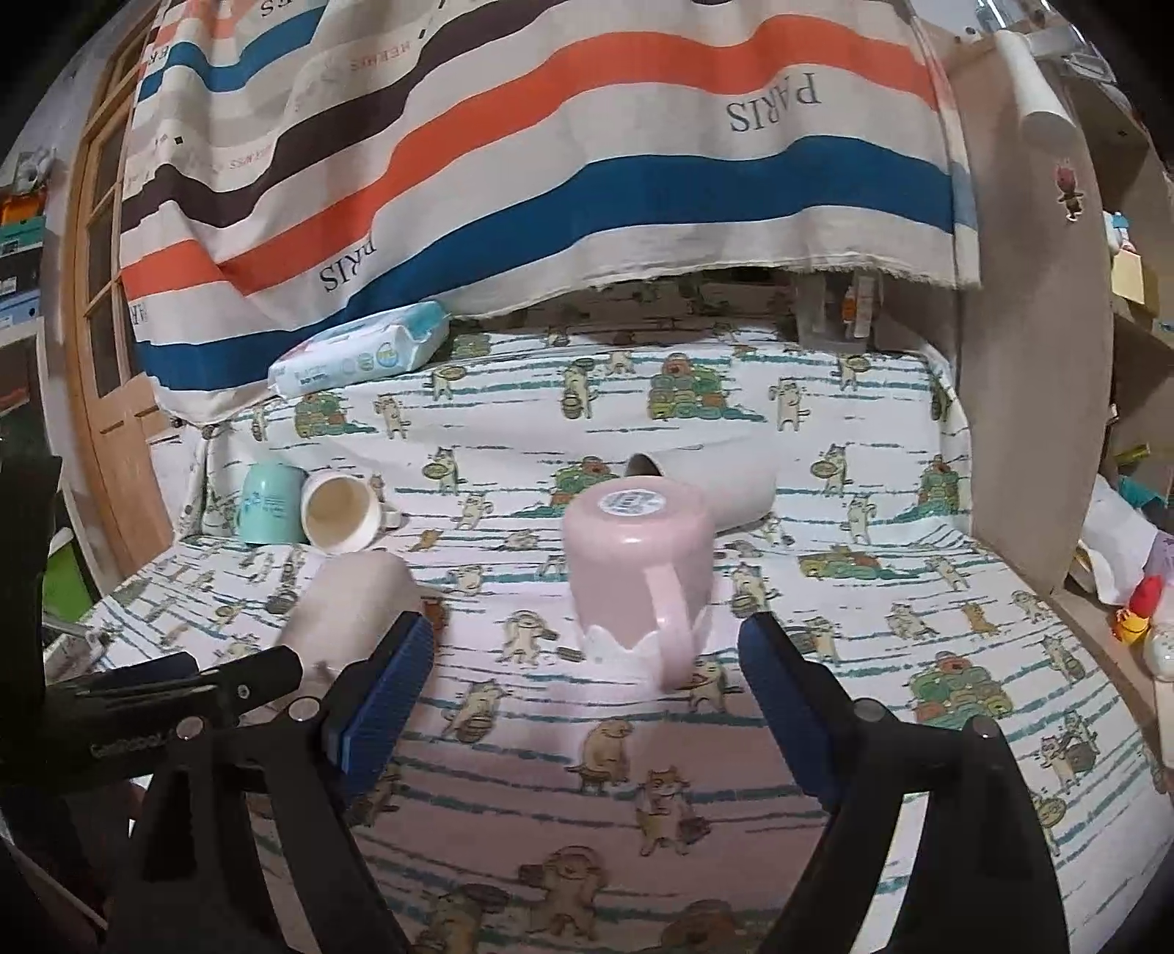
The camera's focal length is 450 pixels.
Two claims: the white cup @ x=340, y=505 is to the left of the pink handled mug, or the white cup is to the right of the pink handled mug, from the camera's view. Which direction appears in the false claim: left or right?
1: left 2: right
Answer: 2
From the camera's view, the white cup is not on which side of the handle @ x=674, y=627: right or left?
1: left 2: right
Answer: 2
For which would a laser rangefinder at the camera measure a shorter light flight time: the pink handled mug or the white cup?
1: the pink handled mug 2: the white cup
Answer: 1
